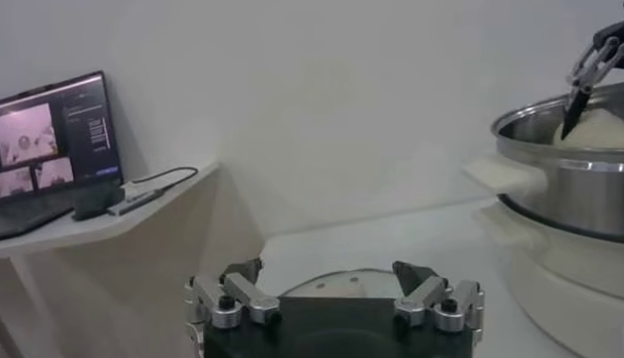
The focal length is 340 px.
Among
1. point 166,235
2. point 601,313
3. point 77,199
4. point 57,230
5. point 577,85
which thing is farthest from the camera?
point 166,235

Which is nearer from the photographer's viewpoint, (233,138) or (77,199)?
(77,199)

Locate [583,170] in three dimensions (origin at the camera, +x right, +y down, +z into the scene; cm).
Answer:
(21.0, -0.6, 25.7)

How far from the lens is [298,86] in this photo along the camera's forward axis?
2.287 feet

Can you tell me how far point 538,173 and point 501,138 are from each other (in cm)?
6.0

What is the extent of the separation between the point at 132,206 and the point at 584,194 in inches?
20.93

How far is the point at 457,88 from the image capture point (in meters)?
0.654

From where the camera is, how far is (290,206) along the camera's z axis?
0.770m

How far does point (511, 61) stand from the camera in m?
0.627

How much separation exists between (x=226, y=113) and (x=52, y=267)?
2.194 ft

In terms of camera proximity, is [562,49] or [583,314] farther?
[562,49]

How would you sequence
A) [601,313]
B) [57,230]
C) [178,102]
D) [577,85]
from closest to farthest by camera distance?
[601,313]
[577,85]
[57,230]
[178,102]

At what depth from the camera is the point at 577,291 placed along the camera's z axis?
29.8cm

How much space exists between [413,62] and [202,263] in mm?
671

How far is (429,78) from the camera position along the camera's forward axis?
65.6 centimetres

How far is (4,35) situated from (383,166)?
2.912 ft

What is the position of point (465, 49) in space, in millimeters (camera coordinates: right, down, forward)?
(290, -244, 634)

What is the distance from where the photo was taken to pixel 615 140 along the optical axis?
1.163 ft

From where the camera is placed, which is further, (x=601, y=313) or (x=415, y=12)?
(x=415, y=12)

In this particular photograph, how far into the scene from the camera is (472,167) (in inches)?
13.50

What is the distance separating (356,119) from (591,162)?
47.5 centimetres

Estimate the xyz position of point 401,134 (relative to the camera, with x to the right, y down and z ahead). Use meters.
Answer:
(0.184, -0.090, 0.692)

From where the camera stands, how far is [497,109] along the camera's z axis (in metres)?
0.653
